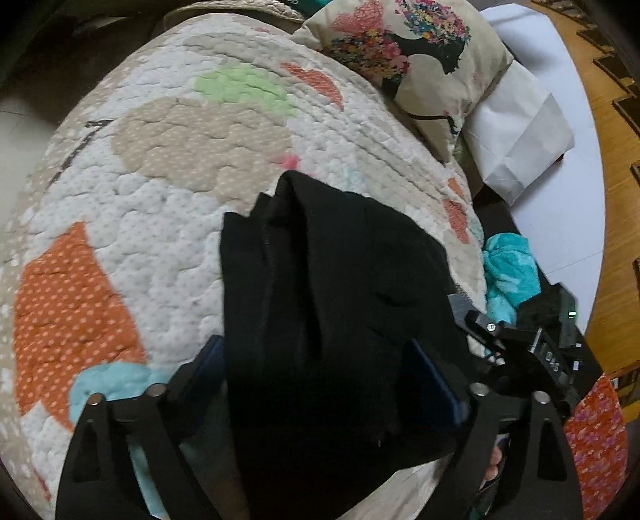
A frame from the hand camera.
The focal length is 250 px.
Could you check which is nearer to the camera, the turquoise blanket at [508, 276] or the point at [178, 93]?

point at [178, 93]

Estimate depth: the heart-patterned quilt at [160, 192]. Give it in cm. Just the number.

10.6

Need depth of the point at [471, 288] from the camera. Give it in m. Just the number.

0.346

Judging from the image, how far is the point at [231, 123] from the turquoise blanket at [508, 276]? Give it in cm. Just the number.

49.0

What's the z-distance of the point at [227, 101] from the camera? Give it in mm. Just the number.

149

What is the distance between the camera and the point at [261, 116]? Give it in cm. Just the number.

16.7

